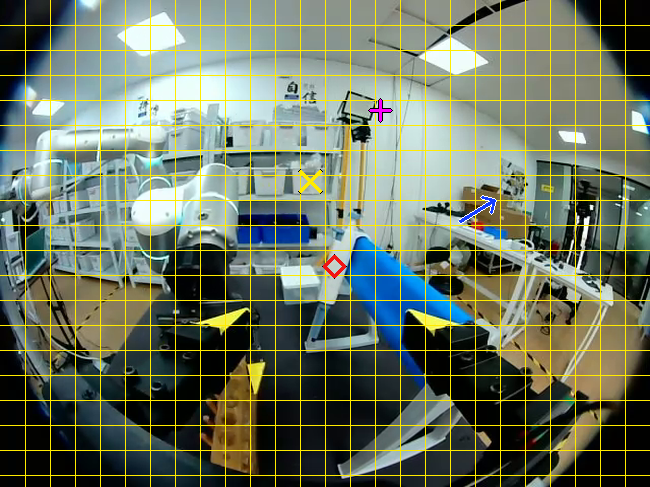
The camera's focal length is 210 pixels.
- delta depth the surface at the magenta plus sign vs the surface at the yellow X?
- Approx. 1.7 feet.
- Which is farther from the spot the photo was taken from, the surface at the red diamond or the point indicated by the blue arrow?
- The point indicated by the blue arrow.
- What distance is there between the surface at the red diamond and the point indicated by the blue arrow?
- Approx. 11.4 feet.
